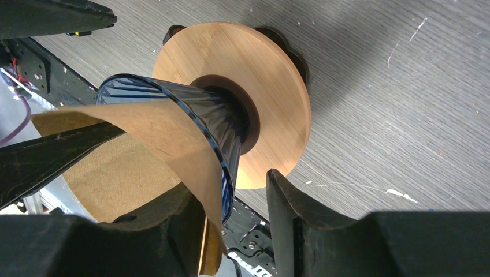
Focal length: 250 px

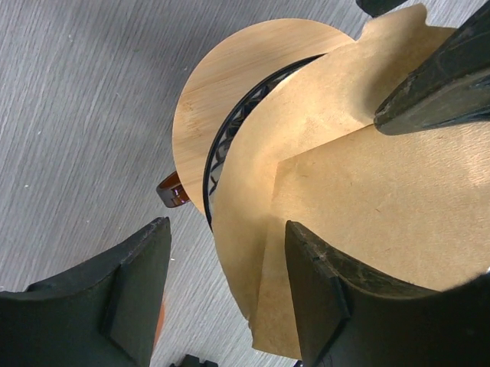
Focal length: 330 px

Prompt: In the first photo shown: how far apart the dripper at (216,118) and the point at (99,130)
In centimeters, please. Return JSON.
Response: {"estimate_cm": 5.6}

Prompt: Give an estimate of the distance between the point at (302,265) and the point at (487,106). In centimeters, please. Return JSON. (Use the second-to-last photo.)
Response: {"estimate_cm": 20.8}

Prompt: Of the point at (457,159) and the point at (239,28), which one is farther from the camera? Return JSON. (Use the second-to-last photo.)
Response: {"estimate": "point at (457,159)"}

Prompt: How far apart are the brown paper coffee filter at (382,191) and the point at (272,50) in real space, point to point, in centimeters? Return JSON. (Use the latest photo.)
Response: {"estimate_cm": 8.3}

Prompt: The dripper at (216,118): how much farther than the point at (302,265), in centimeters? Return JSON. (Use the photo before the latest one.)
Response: {"estimate_cm": 5.7}

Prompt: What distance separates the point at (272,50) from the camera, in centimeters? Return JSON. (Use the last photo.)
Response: {"estimate_cm": 16.1}

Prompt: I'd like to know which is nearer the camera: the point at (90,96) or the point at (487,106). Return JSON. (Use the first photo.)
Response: {"estimate": "point at (487,106)"}

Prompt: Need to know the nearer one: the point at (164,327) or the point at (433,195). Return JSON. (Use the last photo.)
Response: {"estimate": "point at (433,195)"}

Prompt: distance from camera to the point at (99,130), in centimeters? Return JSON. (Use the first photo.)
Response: {"estimate_cm": 11.8}

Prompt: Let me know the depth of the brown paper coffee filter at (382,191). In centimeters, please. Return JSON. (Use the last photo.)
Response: {"estimate_cm": 13.7}

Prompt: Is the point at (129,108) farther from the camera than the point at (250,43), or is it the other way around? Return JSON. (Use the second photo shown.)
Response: {"estimate": "point at (129,108)"}

